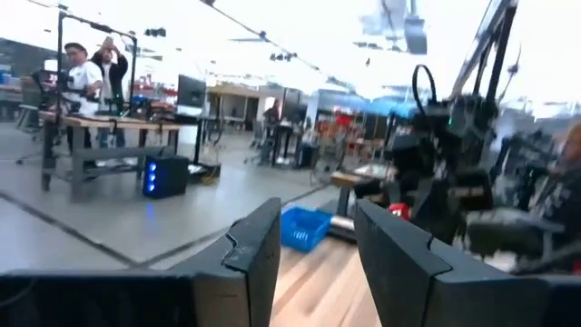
real distance pixel column 101, row 225 to pixel column 195, row 64: 2.99 meters
pixel column 0, row 136 observed depth: 3.77 meters
farther item, pixel column 195, row 64 vs pixel column 101, row 225: pixel column 195, row 64
pixel column 539, row 14 or pixel column 373, row 223 in front: pixel column 373, row 223
pixel column 114, row 44 observed depth: 3.66 meters
pixel column 182, row 107 z distance from camera: 3.96 meters
